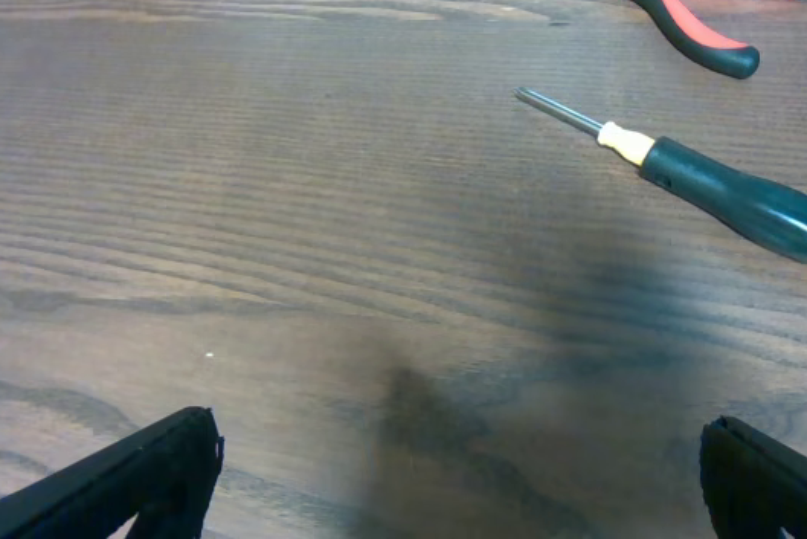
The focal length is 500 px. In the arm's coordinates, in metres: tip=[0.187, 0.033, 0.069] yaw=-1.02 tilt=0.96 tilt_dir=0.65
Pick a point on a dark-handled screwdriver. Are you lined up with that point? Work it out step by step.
Dark-handled screwdriver: pixel (761, 208)
Spot straight below the gripper: (490, 481)
Offset right in the picture ≈ 0.103 m
Offset up in the picture ≈ 0.090 m
Picture right, in the arm's axes = (cos(yaw), sin(yaw)) = (cos(-1.02), sin(-1.02)) = (0.523, -0.852)
Picture up, in the arm's axes = (-sin(yaw), cos(yaw)) = (0.852, 0.523)
Move = offset right × picture right + offset up × picture up = 0.103 × (0.523, -0.852) + 0.090 × (0.852, 0.523) = (0.131, -0.041) m
New position = tip + move = (0.187, 0.033) + (0.131, -0.041) = (0.318, -0.008) m
Length of the move = √(0.131² + (-0.041)²) = 0.137 m
Lined up (within 0.02 m)? 0.137 ≥ 0.02, so no
